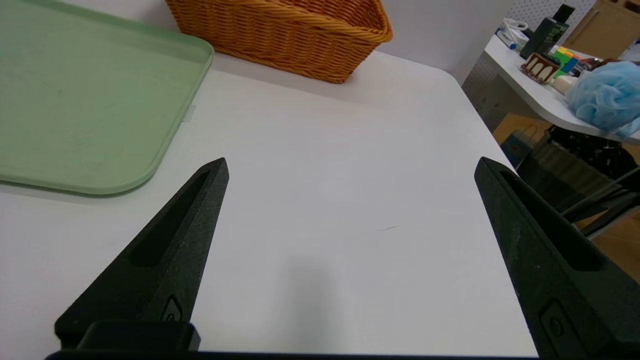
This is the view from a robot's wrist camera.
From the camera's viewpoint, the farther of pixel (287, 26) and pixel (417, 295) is pixel (287, 26).
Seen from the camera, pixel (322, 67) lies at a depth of 42 cm.
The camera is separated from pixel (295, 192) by 28 cm.
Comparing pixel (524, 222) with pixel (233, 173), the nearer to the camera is pixel (524, 222).
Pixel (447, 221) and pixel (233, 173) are 20 cm apart.
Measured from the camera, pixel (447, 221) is 31 cm away.
